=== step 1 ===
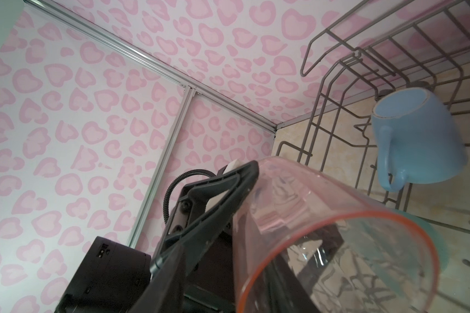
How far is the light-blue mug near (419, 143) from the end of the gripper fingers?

0.284 m

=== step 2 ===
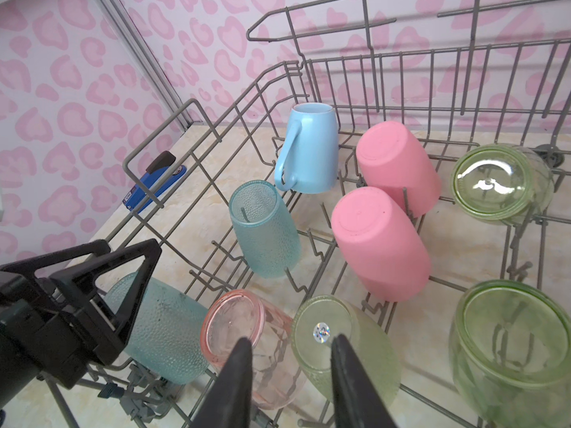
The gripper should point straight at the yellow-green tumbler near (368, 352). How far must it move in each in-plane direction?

right 0.059 m / down 0.094 m

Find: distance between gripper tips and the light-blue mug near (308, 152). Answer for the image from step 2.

0.295 m

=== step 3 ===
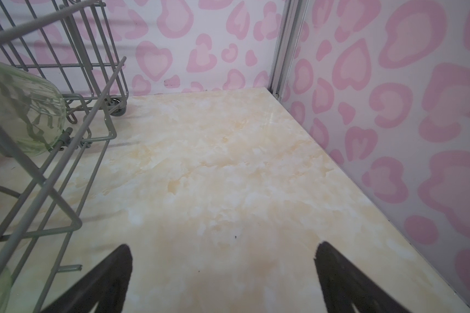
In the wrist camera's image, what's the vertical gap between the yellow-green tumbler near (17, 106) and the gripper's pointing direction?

up 0.048 m

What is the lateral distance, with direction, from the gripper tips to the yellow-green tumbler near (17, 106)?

left 0.174 m

